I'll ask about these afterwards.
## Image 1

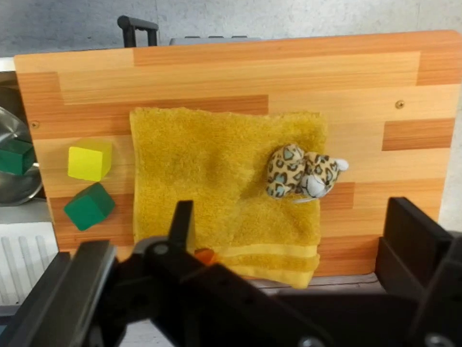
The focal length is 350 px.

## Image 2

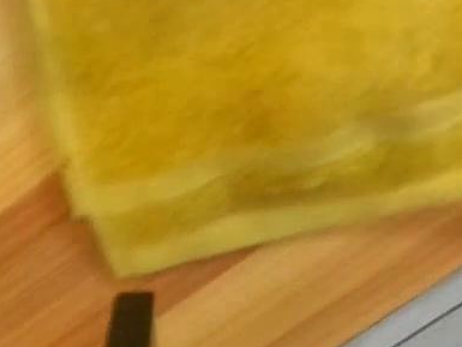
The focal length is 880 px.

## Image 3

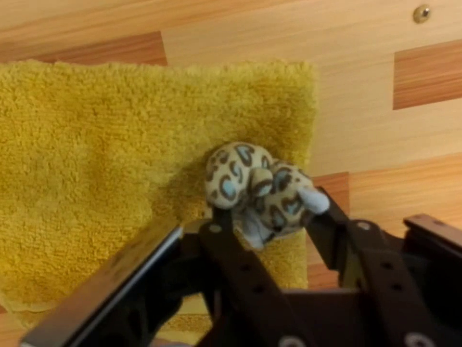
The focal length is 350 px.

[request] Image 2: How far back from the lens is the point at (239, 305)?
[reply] The point at (239, 305) sits about 27.3 cm away.
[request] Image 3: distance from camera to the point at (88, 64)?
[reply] Roughly 16.8 cm.
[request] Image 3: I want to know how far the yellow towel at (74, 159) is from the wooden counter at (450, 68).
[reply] Looks like 18.9 cm.
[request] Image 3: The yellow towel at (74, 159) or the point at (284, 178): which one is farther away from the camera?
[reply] That would be the yellow towel at (74, 159).
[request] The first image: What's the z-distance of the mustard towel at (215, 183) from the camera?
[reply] 33.7 cm.
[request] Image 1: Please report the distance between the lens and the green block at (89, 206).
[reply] Looks like 33.3 cm.
